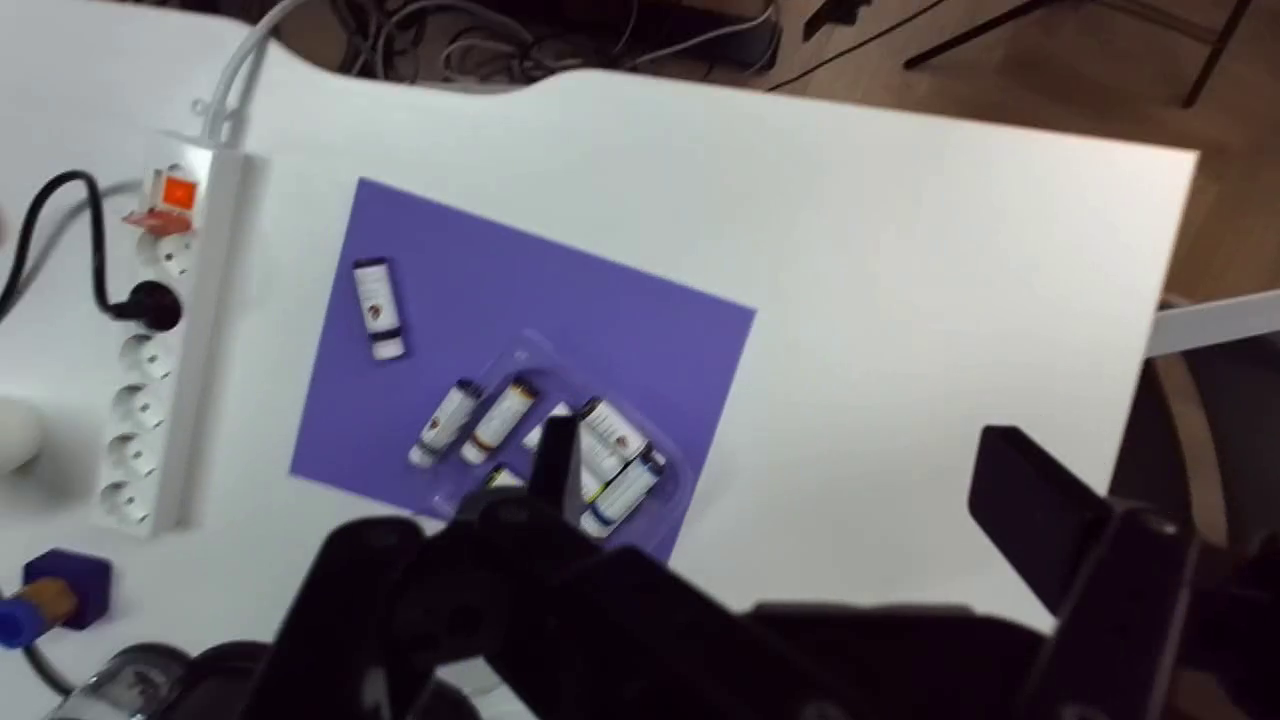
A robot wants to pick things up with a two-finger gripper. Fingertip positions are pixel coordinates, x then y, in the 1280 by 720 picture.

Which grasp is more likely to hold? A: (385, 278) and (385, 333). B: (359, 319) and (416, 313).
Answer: B

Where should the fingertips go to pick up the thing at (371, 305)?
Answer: [[358, 311], [412, 300]]

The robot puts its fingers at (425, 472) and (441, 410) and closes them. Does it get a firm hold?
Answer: No

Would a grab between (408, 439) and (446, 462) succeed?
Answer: Yes

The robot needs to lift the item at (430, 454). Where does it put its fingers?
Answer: [[408, 424], [459, 458]]

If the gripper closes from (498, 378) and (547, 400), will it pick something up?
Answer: Yes

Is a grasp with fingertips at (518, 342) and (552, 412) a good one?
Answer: No

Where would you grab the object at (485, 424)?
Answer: [[490, 369], [520, 451]]

